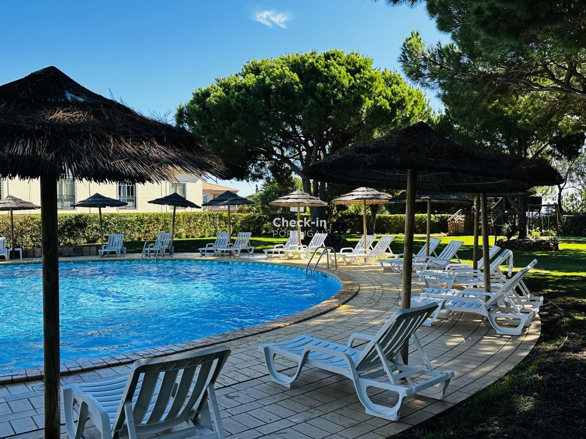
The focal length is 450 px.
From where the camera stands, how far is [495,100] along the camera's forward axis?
1054 centimetres

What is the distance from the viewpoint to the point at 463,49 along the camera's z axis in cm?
947

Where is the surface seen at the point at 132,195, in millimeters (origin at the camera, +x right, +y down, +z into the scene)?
(-10428, -1571, 28960)

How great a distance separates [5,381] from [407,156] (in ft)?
13.4

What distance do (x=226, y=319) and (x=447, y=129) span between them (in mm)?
18377

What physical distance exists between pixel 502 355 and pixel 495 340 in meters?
0.66

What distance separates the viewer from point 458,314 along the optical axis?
6.90 m

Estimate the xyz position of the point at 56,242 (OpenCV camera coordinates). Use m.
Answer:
(-1.54, 0.15, 2.90)

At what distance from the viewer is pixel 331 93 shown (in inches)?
748

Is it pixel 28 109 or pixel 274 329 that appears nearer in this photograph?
pixel 28 109

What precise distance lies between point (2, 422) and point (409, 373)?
3107 millimetres

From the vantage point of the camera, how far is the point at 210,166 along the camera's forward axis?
2.99 metres

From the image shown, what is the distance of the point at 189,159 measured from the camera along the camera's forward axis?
2889 mm

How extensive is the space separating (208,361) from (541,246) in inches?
725

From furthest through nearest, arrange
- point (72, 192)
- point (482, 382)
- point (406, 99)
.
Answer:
point (72, 192) → point (406, 99) → point (482, 382)

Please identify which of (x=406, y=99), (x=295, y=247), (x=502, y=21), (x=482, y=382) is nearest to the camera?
(x=482, y=382)

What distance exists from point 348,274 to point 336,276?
1.43 feet

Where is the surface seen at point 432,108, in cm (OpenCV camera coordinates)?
(767, -609, 2447)

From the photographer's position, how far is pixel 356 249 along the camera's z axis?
582 inches

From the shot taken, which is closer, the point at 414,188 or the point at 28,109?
the point at 28,109

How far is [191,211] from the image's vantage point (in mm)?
26892

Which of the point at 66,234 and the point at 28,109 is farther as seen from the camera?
the point at 66,234

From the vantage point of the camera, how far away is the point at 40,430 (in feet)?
10.2
